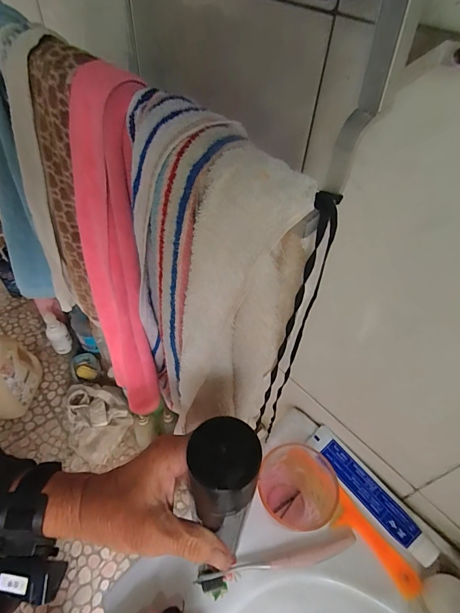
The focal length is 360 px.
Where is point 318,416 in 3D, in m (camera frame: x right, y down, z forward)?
(0.127, 0.158, 0.512)

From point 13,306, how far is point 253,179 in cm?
176.1

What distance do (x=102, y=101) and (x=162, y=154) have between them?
8.5 cm

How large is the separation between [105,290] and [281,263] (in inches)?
8.50

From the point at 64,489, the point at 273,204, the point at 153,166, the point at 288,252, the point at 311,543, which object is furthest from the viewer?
the point at 311,543

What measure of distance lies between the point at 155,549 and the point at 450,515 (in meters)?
0.336

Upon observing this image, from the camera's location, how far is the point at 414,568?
15.82 inches

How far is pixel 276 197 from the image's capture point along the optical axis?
0.642 ft

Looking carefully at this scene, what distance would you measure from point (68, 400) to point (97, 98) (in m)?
1.211

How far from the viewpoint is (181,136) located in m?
0.226

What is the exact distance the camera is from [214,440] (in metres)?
0.237

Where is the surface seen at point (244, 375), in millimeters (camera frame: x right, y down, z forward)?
(13, 63, 325)

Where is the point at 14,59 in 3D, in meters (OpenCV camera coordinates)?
(-0.210, -0.241, 0.348)

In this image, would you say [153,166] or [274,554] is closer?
[153,166]

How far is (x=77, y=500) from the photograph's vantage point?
30.1 cm

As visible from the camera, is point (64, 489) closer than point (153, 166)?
No

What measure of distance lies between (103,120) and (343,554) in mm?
509

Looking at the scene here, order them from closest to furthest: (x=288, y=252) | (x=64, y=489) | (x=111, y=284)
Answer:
1. (x=288, y=252)
2. (x=64, y=489)
3. (x=111, y=284)

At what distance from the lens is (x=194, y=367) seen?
317 mm

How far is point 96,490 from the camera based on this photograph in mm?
306

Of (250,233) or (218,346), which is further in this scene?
(218,346)

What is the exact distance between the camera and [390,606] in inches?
15.11

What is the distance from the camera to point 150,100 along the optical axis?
0.810 ft
